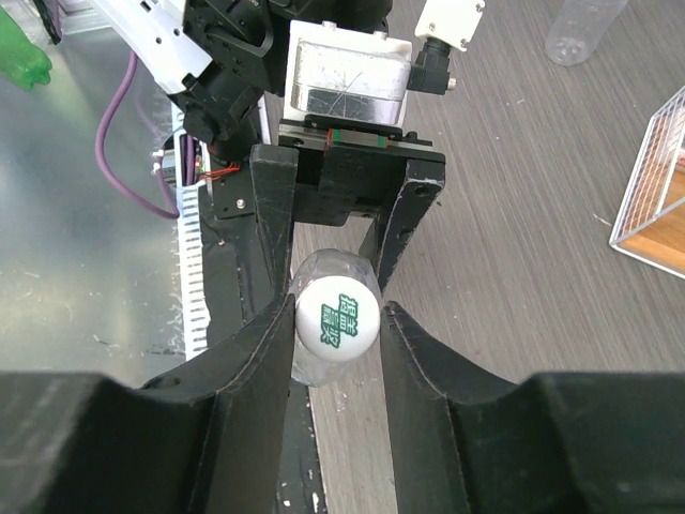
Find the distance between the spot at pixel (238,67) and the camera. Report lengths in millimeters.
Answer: I'd estimate 280 mm.
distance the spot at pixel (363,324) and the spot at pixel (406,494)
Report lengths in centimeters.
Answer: Somewhere around 5.6 cm.
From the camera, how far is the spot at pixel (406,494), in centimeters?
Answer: The depth is 8.8 cm.
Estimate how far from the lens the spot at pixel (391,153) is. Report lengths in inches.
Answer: 8.1 in, roughly.
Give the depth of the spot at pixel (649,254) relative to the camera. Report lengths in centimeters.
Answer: The camera is 46.5 cm from the spot at pixel (649,254).
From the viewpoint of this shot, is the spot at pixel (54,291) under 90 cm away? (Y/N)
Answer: Y
